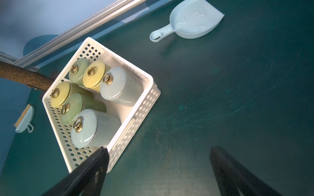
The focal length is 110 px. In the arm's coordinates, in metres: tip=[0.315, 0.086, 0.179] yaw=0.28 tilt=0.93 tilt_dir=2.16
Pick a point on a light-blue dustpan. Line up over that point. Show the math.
Light-blue dustpan: at (195, 22)
Going straight down, the gripper lands at: (186, 149)
Offset right in the image: about 0.060 m
Offset up in the image: about 0.323 m
Image right, in the arm's axes = (cos(yaw), sin(yaw)) = (cos(0.28), sin(0.28)) = (0.961, 0.276)
Image up, in the arm's axes = (-sin(yaw), cos(yaw)) = (-0.276, 0.961)
Move = offset right * image right + offset up * image up = 0.060 * (0.961, 0.276) + 0.323 * (-0.276, 0.961) = (-0.031, 0.327) m
Goal = tip + move = (0.315, 0.086) + (-0.031, 0.327) = (0.284, 0.413) m
Length of the move = sqrt((-0.031)^2 + 0.327^2) = 0.328 m
Lined up already (within 0.02 m)? 0.328 >= 0.02, so no
